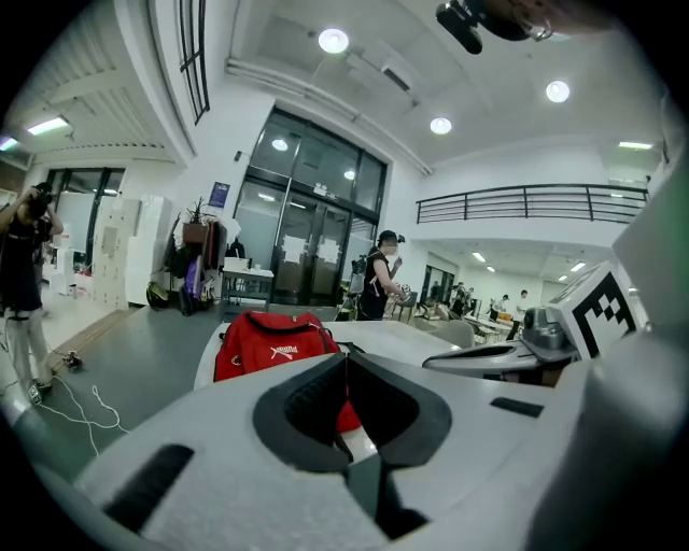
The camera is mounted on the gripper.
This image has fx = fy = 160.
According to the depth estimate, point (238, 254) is 2.45 m from the camera.
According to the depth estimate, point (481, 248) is 3.84 m from the camera.
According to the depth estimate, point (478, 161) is 3.21 m from the camera.
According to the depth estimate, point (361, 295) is 1.48 m from the camera.
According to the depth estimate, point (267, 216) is 3.08 m from the camera.
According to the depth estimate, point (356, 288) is 1.49 m from the camera.
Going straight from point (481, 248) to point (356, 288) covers 4.60 m.
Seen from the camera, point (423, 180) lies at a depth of 4.74 m.
